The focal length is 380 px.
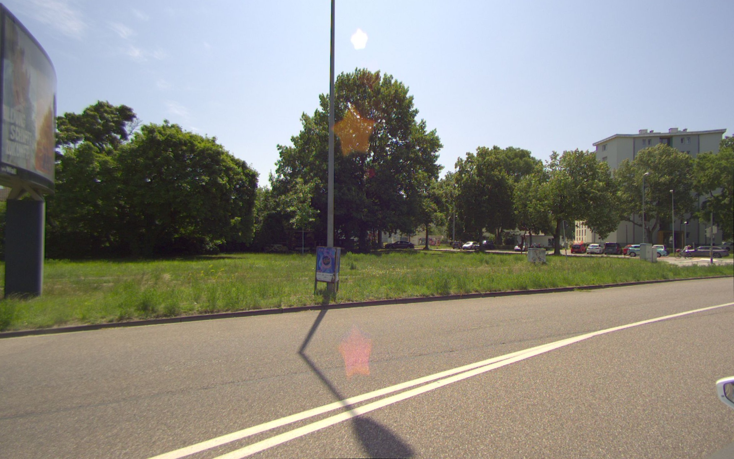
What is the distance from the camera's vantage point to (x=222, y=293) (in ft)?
27.8

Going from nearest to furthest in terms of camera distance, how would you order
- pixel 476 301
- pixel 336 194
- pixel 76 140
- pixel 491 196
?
pixel 476 301 → pixel 76 140 → pixel 336 194 → pixel 491 196

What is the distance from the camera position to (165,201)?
29138 mm

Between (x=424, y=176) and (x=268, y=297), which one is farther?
(x=424, y=176)

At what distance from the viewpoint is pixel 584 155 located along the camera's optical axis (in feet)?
135

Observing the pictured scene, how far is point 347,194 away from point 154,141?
56.5ft

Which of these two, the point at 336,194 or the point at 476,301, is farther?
the point at 336,194

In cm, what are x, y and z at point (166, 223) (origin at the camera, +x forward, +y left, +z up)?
(3213, 1740, 73)

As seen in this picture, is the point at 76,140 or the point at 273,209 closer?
the point at 76,140

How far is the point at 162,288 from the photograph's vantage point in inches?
333

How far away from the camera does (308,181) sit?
3696 centimetres

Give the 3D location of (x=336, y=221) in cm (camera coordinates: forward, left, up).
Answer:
(4322, 388, 119)

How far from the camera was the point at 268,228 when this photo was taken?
1681 inches

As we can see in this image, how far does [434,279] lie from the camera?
433 inches

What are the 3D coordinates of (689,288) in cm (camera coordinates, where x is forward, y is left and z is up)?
(1274, -1082, -182)

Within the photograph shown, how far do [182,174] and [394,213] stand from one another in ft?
68.1

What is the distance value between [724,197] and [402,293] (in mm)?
72193

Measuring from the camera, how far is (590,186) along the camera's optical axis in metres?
39.1

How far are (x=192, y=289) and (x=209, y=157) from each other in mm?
21494

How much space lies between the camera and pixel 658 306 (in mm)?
9111

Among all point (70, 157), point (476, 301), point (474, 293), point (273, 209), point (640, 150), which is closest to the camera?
point (476, 301)

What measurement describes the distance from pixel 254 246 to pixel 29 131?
36.3m

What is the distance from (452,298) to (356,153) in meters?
35.6
